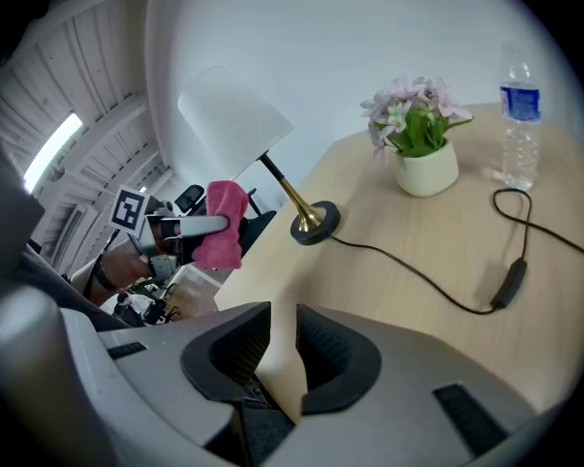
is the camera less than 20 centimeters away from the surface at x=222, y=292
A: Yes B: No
B
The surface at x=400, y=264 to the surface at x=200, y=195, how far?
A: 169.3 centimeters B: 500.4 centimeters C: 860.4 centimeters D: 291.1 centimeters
A
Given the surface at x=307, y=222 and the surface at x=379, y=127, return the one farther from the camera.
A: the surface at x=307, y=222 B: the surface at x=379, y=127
A
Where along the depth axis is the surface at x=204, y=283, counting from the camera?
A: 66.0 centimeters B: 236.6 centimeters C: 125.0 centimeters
B
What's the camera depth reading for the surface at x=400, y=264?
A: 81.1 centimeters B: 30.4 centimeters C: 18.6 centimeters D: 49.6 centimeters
C
